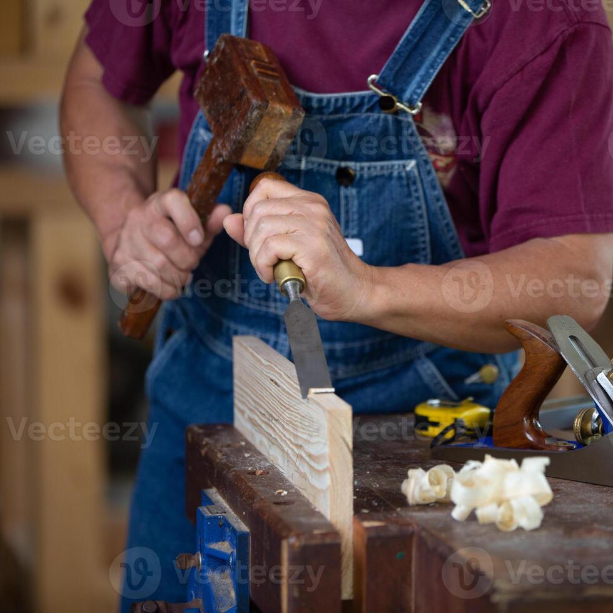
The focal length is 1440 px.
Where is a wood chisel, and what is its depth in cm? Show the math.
Position in the image: (301, 323)
Endpoints: (262, 174), (317, 393)
Size in pixels = √((317 − 262)² + (393 − 174)²) = 226 px
True size ≈ 22.3 cm
Distance = focal length × true size / size in pixels = 1440 × 22.3 / 226 = 142.1 cm
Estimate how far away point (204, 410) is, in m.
1.849
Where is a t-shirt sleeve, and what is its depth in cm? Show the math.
Position in the image: (560, 147)
Endpoints: (547, 237), (578, 24)
Size in pixels = √((578 − 547)² + (237 − 24)²) = 215 px
True size ≈ 24.8 cm
Distance = focal length × true size / size in pixels = 1440 × 24.8 / 215 = 166.1 cm
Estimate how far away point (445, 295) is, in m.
1.593
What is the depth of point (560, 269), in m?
1.641
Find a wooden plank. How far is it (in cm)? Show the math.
Position in the image: (298, 436)
Endpoints: (241, 336), (351, 593)
Size in pixels = √((351 − 241)² + (593 − 336)²) = 280 px
True size ≈ 27.6 cm
Distance = focal length × true size / size in pixels = 1440 × 27.6 / 280 = 141.9 cm
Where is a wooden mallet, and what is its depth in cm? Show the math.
Position in the image: (237, 139)
Endpoints: (137, 337), (270, 50)
Size in pixels = √((270 − 137)² + (337 − 50)²) = 316 px
True size ≈ 36.0 cm
Distance = focal length × true size / size in pixels = 1440 × 36.0 / 316 = 164.1 cm
